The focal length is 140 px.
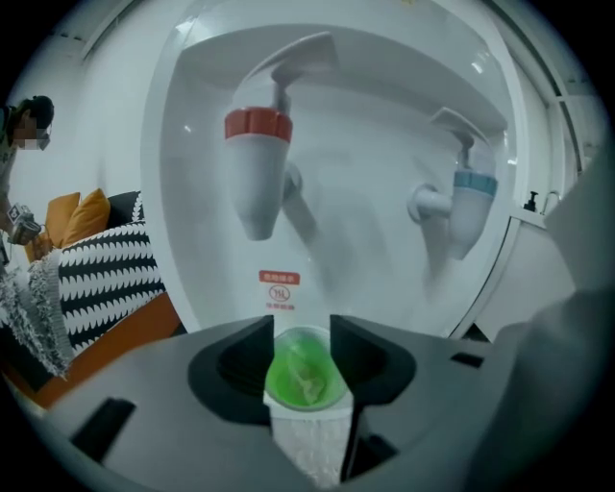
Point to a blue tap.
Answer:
[471,207]

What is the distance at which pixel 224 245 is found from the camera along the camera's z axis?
0.101 m

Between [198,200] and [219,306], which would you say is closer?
[198,200]

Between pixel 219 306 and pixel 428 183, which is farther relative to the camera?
pixel 219 306

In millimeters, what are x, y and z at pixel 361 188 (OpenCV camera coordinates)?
(36, -38, 90)

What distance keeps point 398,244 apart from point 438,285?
0.250 feet

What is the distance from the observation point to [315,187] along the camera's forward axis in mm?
91

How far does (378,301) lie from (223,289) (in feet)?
0.460

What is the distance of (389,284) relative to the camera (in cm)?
11.7

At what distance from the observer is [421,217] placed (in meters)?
0.095

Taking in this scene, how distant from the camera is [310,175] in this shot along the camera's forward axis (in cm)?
8.8

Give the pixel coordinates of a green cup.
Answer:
(305, 375)

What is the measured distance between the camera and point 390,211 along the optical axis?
0.313ft

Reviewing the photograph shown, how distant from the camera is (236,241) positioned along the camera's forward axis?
102 mm

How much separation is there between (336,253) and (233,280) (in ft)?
0.293

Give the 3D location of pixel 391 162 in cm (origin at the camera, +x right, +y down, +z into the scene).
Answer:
(5.6, -5.6, 8.2)

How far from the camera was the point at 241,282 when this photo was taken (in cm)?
11.6

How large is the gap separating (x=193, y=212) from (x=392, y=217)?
138mm
